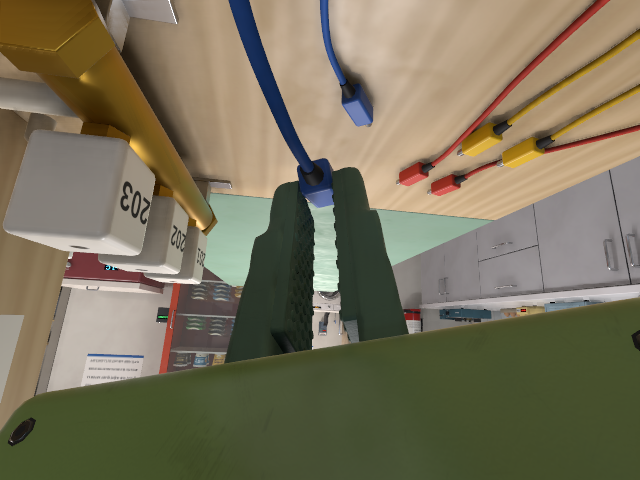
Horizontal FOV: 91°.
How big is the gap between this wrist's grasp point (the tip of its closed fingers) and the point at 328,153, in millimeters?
152

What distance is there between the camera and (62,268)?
1.043 ft

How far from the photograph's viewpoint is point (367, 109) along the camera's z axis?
20.9 cm

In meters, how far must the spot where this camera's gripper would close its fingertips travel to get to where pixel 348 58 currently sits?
0.087

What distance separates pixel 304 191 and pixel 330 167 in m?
0.014

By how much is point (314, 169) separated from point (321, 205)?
3.3 cm

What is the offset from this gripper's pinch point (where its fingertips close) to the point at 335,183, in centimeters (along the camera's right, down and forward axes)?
(0.5, 0.7, -2.9)

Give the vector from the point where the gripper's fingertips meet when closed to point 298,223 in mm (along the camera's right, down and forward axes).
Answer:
(-8, 22, -37)

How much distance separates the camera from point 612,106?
21.0 cm

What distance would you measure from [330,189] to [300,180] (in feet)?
0.040

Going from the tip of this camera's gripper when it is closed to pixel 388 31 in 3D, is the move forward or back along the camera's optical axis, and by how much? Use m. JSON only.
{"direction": "forward", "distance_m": 0.021}

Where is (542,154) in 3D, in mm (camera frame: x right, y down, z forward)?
(173, -67, 247)

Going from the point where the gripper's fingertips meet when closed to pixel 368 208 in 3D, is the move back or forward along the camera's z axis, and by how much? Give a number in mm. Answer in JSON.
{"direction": "back", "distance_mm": 39}

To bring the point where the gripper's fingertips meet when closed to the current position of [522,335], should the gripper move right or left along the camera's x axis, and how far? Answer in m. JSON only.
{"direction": "right", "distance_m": 0.026}

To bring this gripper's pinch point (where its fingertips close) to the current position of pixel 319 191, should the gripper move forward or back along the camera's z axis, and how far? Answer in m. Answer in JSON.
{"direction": "back", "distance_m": 0.023}

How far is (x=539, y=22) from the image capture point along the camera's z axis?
15.5 cm

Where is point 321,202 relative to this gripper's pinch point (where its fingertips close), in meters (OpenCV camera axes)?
(0.000, 0.011, -0.007)

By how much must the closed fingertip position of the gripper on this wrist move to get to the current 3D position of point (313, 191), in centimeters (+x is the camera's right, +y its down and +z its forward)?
(-0.3, 0.9, -2.3)

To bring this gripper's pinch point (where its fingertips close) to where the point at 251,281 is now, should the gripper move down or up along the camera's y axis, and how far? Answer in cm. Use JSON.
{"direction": "down", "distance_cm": 3.9}

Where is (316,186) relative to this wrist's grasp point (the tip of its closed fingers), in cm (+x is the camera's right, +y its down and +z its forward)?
(-0.2, 0.7, -2.4)
